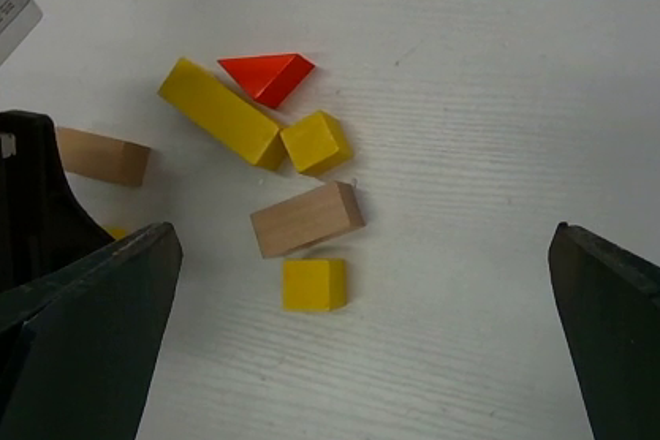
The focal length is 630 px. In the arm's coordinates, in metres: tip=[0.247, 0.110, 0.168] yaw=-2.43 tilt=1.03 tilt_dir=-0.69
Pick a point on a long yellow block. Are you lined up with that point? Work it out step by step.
Long yellow block: pixel (192, 89)
Going straight down, the gripper lands at: (457, 242)
Offset right in the image ≈ -0.138 m
Offset up in the image ≈ 0.082 m
Image right, in the arm's axes = (cos(yaw), sin(yaw)) = (cos(-2.43), sin(-2.43)) = (-0.757, -0.653)
Image up, in the arm's axes = (-sin(yaw), cos(yaw)) = (0.653, -0.757)
Move = offset right · image right + offset up · image up = -0.138 · (-0.757, -0.653) + 0.082 · (0.653, -0.757) = (0.158, 0.028) m
New position = tip + move = (0.247, 0.110) + (0.158, 0.028) = (0.405, 0.138) m
Length of the move = √(0.158² + 0.028²) = 0.160 m
Lined up (within 0.02 m)? 0.160 ≥ 0.02, so no
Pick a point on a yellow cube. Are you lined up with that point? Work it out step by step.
Yellow cube: pixel (314, 284)
Going straight down, the gripper lands at: (457, 242)
Offset right in the image ≈ -0.067 m
Offset up in the image ≈ -0.020 m
Image right, in the arm's axes = (cos(yaw), sin(yaw)) = (cos(-2.43), sin(-2.43)) = (-0.757, -0.653)
Image up, in the arm's axes = (-sin(yaw), cos(yaw)) = (0.653, -0.757)
Move = offset right · image right + offset up · image up = -0.067 · (-0.757, -0.653) + (-0.020) · (0.653, -0.757) = (0.038, 0.059) m
New position = tip + move = (0.247, 0.110) + (0.038, 0.059) = (0.285, 0.169) m
Length of the move = √(0.038² + 0.059²) = 0.070 m
Lined up (within 0.02 m)? 0.070 ≥ 0.02, so no
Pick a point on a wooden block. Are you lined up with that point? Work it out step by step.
Wooden block: pixel (325, 212)
Going straight down, the gripper lands at: (457, 242)
Offset right in the image ≈ -0.061 m
Offset up in the image ≈ 0.015 m
Image right, in the arm's axes = (cos(yaw), sin(yaw)) = (cos(-2.43), sin(-2.43)) = (-0.757, -0.653)
Image up, in the arm's axes = (-sin(yaw), cos(yaw)) = (0.653, -0.757)
Move = offset right · image right + offset up · image up = -0.061 · (-0.757, -0.653) + 0.015 · (0.653, -0.757) = (0.056, 0.028) m
New position = tip + move = (0.247, 0.110) + (0.056, 0.028) = (0.303, 0.138) m
Length of the move = √(0.056² + 0.028²) = 0.063 m
Lined up (within 0.02 m)? 0.063 ≥ 0.02, so no
